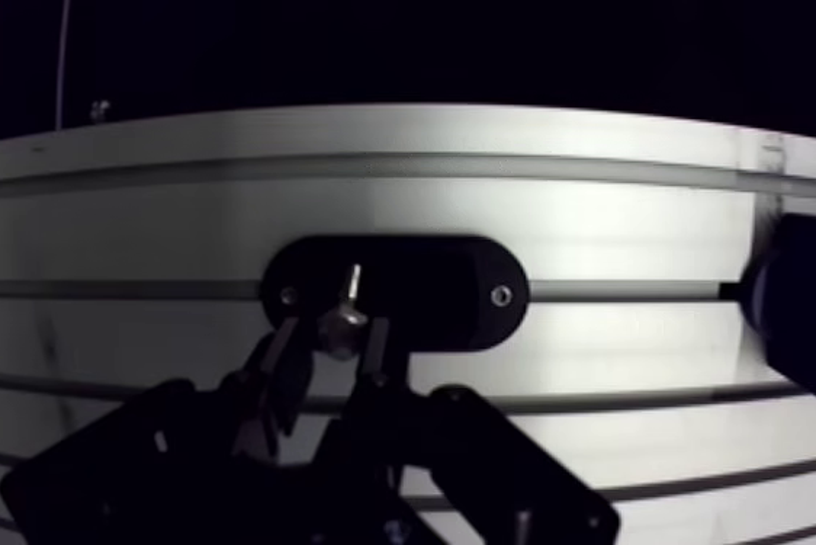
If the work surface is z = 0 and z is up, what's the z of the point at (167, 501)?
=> It's 14 centimetres up.
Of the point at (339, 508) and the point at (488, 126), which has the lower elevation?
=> The point at (488, 126) is lower.
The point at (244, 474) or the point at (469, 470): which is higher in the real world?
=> It's the point at (244, 474).
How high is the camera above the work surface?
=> The camera is at 22 centimetres.
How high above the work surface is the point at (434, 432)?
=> It's 10 centimetres up.
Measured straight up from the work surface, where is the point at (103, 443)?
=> Its height is 12 centimetres.
